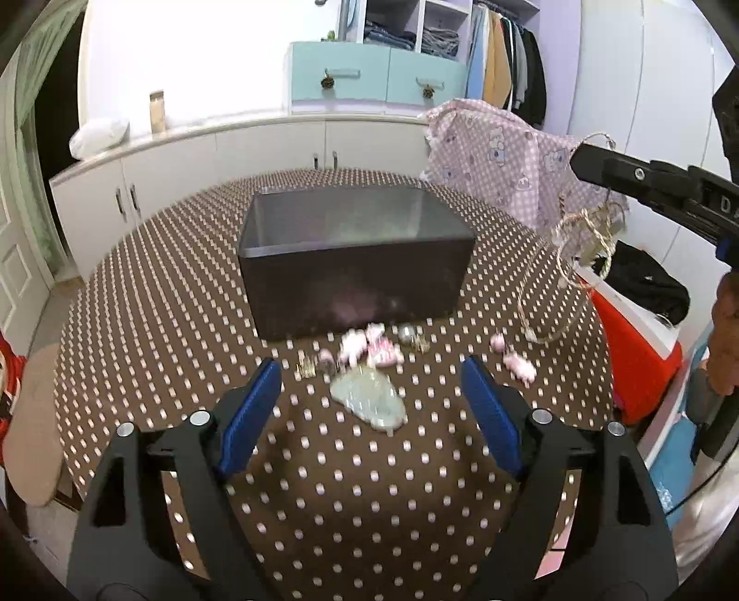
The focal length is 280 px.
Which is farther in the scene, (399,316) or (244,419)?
(399,316)

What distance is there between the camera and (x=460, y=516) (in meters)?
0.10

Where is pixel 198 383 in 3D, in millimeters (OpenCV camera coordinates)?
(-103, 58, 140)

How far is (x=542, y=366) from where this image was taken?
170mm

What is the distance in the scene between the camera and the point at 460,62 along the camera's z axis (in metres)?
0.93

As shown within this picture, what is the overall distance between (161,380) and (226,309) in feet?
0.24

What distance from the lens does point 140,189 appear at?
2.318 feet

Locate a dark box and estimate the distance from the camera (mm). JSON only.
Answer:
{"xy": [355, 258], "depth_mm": 151}

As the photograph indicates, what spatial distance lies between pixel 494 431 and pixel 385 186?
200mm

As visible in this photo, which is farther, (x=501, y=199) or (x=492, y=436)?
(x=501, y=199)

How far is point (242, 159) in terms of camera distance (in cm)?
81.6

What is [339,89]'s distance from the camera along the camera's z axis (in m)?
0.86

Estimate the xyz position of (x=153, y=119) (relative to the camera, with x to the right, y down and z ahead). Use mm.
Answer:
(-941, -719, 795)

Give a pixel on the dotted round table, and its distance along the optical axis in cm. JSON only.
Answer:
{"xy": [161, 287], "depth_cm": 20.2}

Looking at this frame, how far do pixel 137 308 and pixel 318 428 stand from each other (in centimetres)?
18.3

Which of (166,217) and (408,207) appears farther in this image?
(166,217)

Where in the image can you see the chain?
(566,230)

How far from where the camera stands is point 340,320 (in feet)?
0.58

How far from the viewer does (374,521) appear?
9.5 cm

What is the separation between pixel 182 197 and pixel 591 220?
106.5 cm

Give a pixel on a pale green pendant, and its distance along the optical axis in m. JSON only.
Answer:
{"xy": [369, 400], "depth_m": 0.146}
